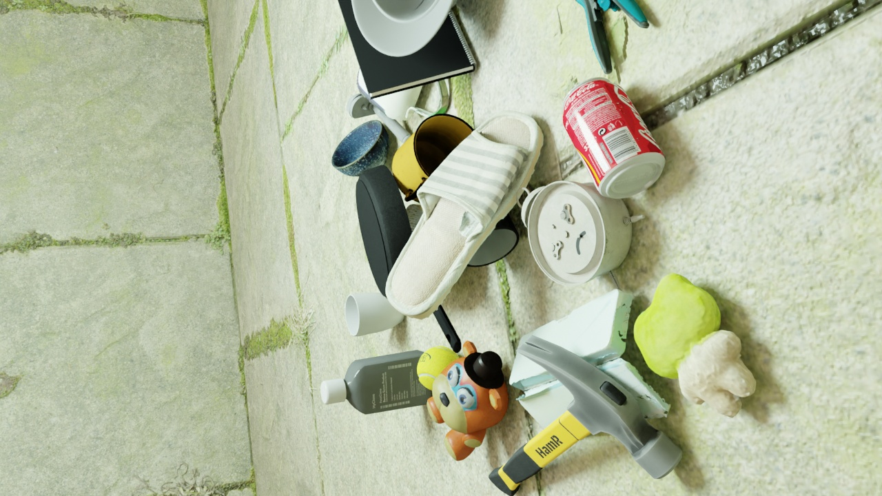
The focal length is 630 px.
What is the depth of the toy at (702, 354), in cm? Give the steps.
Opposite edges: (648, 306), (754, 391)
Actual size ≈ 11.4 cm
Apparent size = √((754 - 648)² + (391 - 306)²) = 136 px
Depth = focal length × actual size / apparent size = 630 × 11.4 / 136 = 52.8 cm
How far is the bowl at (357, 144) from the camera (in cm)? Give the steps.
Opposite edges: (332, 164), (388, 136)
Actual size ≈ 11.3 cm
Apparent size = √((388 - 332)² + (164 - 136)²) = 63 px
Depth = focal length × actual size / apparent size = 630 × 11.3 / 63 = 113.0 cm
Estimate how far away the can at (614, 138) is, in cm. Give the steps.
Opposite edges: (582, 83), (641, 192)
Actual size ≈ 11.5 cm
Apparent size = √((641 - 582)² + (192 - 83)²) = 124 px
Depth = focal length × actual size / apparent size = 630 × 11.5 / 124 = 58.4 cm
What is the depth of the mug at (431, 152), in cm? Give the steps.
Opposite edges: (461, 118), (399, 189)
Actual size ≈ 12.7 cm
Apparent size = √((461 - 399)² + (189 - 118)²) = 94 px
Depth = focal length × actual size / apparent size = 630 × 12.7 / 94 = 85.1 cm
